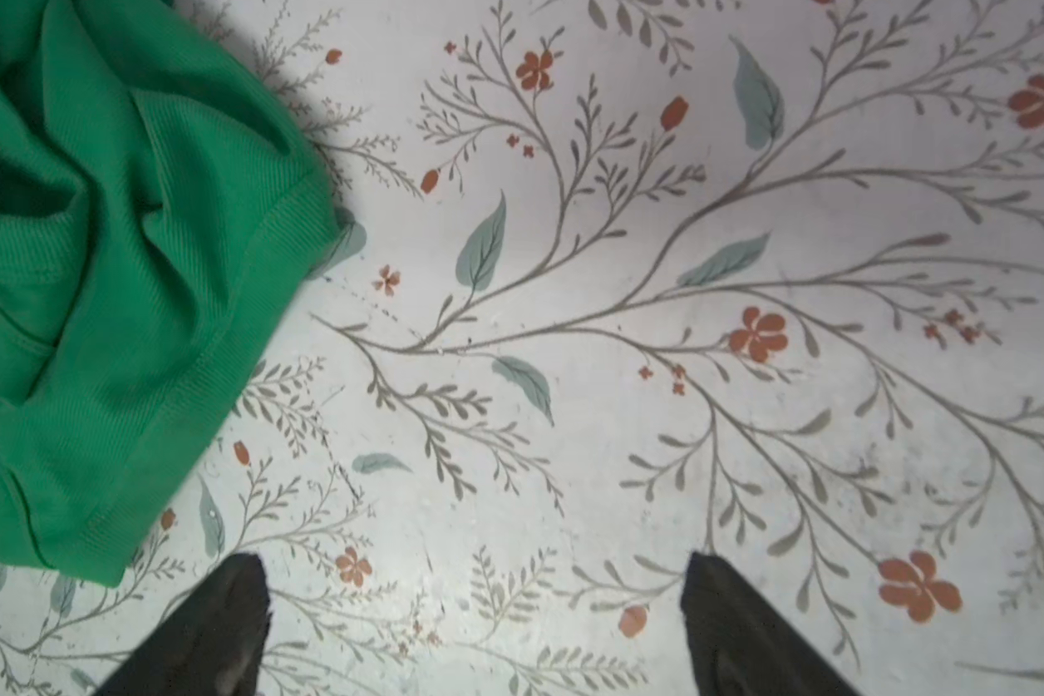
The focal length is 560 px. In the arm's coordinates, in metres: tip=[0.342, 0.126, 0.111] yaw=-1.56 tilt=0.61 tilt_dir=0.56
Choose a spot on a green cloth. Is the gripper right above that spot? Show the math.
Green cloth: pixel (102, 181)
Spot straight below the gripper: (571, 442)
Gap right in the image ~ -0.166 m
Gap up in the image ~ 0.086 m
Image right, in the arm's axes = (cos(yaw), sin(yaw)) = (cos(-1.56), sin(-1.56)) = (0.011, -1.000)
Image up, in the arm's axes = (-sin(yaw), cos(yaw)) = (1.000, 0.011)
Move = gap right * image right + gap up * image up = -0.166 * (0.011, -1.000) + 0.086 * (1.000, 0.011) = (0.084, 0.167) m
Target = tip + move = (0.342, 0.126) + (0.084, 0.167) = (0.426, 0.293) m
Distance to move = sqrt(0.084**2 + 0.167**2) = 0.187 m
Lined up (within 0.02 m)? 0.187 >= 0.02, so no
